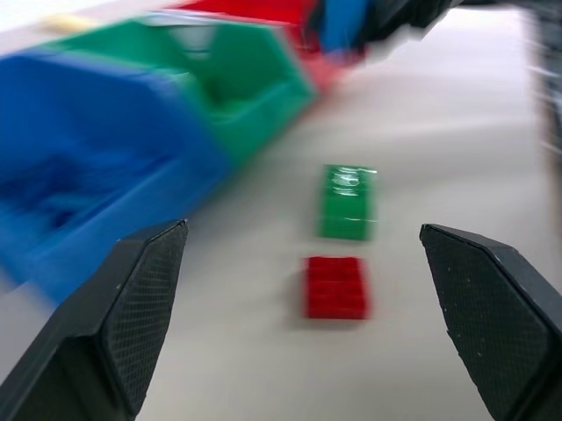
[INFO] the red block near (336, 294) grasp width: 0.031 m
